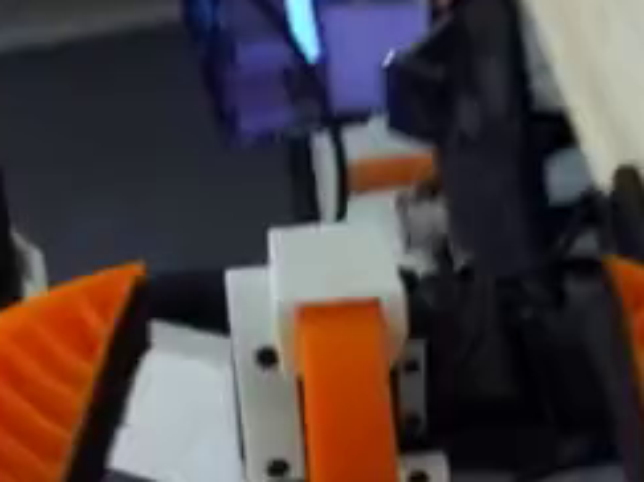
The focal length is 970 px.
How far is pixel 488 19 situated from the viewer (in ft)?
2.659

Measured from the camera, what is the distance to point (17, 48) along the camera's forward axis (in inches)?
124.41

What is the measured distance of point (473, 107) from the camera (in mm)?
926

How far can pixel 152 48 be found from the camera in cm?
309.6

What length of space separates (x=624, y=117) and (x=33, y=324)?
17.40 inches

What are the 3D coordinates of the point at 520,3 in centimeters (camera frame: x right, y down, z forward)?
(15.8, -18.9, 76.7)

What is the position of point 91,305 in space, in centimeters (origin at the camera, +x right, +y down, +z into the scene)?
(-3.8, 1.1, 15.9)

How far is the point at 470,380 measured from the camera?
447mm

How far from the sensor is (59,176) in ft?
9.285

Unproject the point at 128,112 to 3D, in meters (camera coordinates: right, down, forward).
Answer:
(-0.586, -0.391, 2.945)

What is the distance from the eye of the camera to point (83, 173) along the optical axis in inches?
111.22

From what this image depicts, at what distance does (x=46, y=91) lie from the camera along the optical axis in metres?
3.042

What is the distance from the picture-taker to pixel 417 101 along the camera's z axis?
3.339 feet
